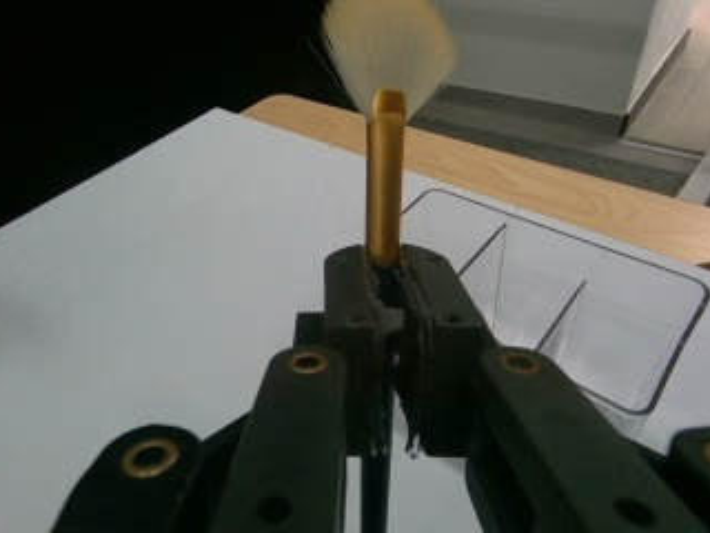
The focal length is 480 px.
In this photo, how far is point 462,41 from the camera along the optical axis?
1.731m

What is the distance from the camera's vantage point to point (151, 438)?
2.30 inches

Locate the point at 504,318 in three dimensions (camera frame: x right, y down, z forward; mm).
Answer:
(84, 29, 275)

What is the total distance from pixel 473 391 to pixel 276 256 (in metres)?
0.321

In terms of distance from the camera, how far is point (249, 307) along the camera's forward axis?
1.138 feet

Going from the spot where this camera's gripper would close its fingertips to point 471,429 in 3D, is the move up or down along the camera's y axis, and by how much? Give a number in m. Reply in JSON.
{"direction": "down", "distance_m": 0.019}

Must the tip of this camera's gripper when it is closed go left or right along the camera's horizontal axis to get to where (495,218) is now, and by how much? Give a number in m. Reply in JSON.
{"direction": "right", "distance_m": 0.063}

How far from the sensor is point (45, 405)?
0.303 metres

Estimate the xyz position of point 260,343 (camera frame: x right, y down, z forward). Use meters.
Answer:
(-0.063, 0.051, 0.322)

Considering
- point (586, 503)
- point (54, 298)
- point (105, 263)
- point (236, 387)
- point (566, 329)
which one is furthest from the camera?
point (105, 263)

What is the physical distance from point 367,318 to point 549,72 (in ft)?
5.878

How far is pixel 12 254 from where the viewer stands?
1.393 feet

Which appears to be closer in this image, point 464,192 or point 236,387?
point 236,387

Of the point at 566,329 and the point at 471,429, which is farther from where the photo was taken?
the point at 566,329

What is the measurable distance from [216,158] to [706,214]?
44.7 cm

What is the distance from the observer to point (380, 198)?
9.9 centimetres

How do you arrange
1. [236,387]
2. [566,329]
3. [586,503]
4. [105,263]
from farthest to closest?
1. [105,263]
2. [236,387]
3. [566,329]
4. [586,503]

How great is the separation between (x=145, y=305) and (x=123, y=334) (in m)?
0.028

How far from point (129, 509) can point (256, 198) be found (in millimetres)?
411

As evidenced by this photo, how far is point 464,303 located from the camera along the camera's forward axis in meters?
0.085

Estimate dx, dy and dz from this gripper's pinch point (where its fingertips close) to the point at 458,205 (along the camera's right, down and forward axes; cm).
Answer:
(4.8, -3.7, 13.4)

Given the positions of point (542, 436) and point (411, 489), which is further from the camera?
point (411, 489)

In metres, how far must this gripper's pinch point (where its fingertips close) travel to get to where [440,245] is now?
0.162

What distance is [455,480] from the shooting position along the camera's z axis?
0.803 ft

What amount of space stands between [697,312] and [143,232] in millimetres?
405

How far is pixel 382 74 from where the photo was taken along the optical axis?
0.096 metres

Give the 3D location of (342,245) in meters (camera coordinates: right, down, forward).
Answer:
(-0.010, -0.017, 0.385)
